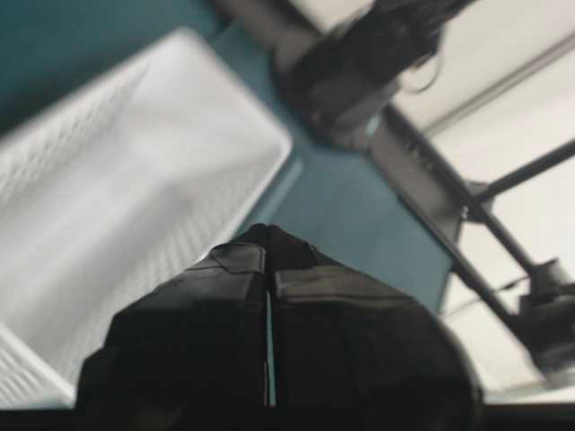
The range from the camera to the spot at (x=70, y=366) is 37.6 cm.
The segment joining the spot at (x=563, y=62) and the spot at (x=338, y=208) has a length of 97.6 cm.
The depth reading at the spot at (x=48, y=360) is 40.5 cm.
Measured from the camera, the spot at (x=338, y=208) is 72.3 cm away.
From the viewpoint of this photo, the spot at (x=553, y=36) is 136.5 cm away.
